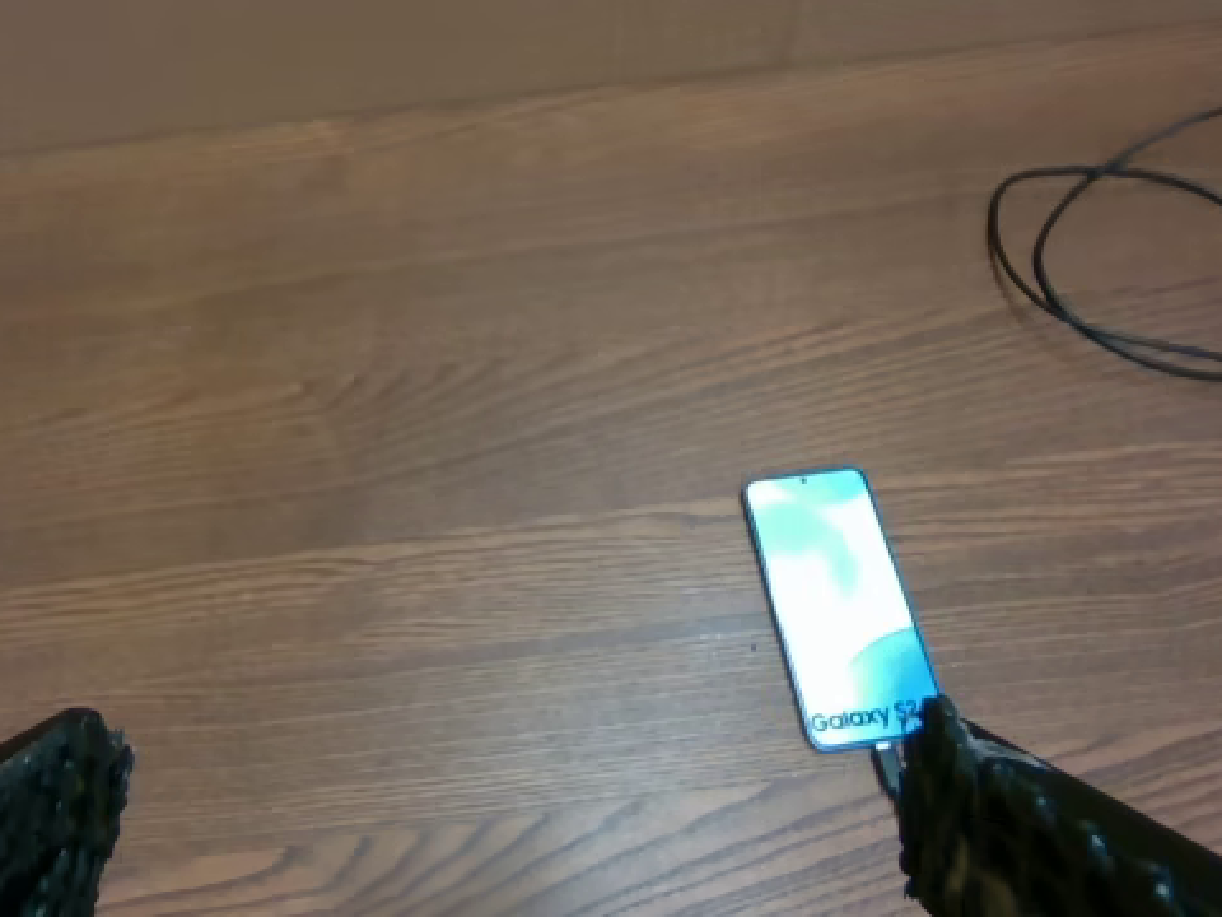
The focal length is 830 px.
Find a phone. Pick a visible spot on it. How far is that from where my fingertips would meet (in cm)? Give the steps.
Where the fingertips would meet: at (510, 753), depth ≈ 9.5 cm
Phone: at (854, 645), depth ≈ 45.7 cm
Ahead = object depth - fingertip depth = 45.7 - 9.5 = 36.2 cm
Right of the fingertips ≈ 18.6 cm
Down from the fingertips ≈ 6.9 cm
Total distance = √(ahead² + right² + down²) = √(36.2² + 18.6² + 6.9²) = 41.3 cm
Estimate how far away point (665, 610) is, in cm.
47.4
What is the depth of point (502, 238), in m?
0.61
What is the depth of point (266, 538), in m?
0.50
